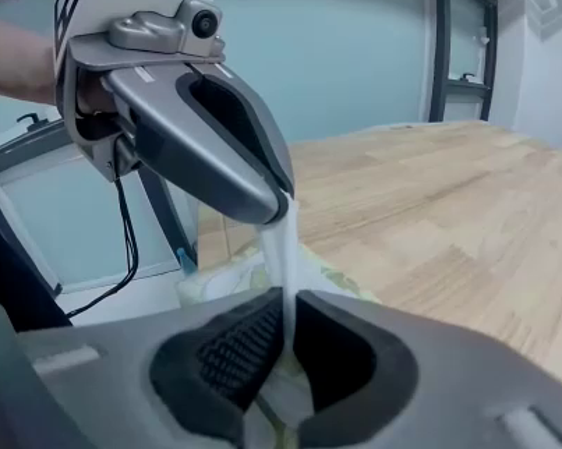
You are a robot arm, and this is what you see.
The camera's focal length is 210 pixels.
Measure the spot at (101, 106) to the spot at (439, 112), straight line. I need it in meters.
1.677m
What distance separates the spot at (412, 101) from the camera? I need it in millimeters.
1083mm
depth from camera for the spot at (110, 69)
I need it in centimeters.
6.3cm
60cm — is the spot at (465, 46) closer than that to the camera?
nope
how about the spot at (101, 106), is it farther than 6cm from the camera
yep
